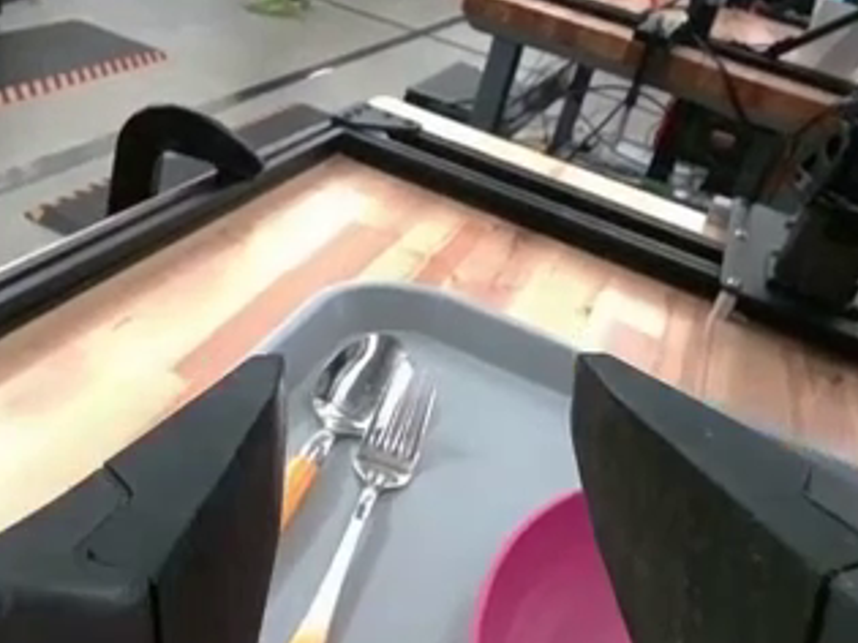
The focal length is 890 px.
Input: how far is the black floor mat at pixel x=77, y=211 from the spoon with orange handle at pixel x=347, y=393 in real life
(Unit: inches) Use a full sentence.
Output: The 3D distance between the spoon with orange handle at pixel x=347, y=393 and the black floor mat at pixel x=77, y=211 comes to 79.2 in.
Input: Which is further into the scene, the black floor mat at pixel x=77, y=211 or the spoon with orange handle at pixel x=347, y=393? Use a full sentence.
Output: Of the pair the black floor mat at pixel x=77, y=211 and the spoon with orange handle at pixel x=347, y=393, the one farther out is the black floor mat.
